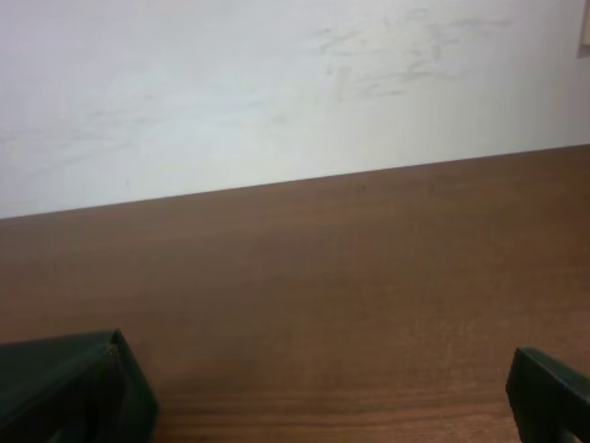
Work out how far the surface at (543, 267) is from the camera's viewpoint. No need to be exact. Tell me briefly. -> It's 36 cm away.
Distance of the surface at (381, 105) from the lens? No need to be exact. Tell me briefly. -> Roughly 57 cm.
How much distance separates the camera from the surface at (570, 305)? No need to be exact. Tell me briefly. -> The camera is 31 cm from the surface at (570, 305).
Estimate depth: the white wall @ (293, 85). No need to be exact. Tell me briefly. -> 57 cm or so.
At what distance from the camera does the surface at (374, 229) appear? No need to be exact. Tell me briefly. -> About 47 cm.
Could you check if the surface at (456, 266) is closer to the camera than 20 cm? -> No
How far does the surface at (358, 287) lie from the point of view of this shot? No need to be exact. Tell me briefly. -> About 38 cm.
The surface at (294, 36) — depth? No need to be exact. Tell me briefly. -> Approximately 54 cm.
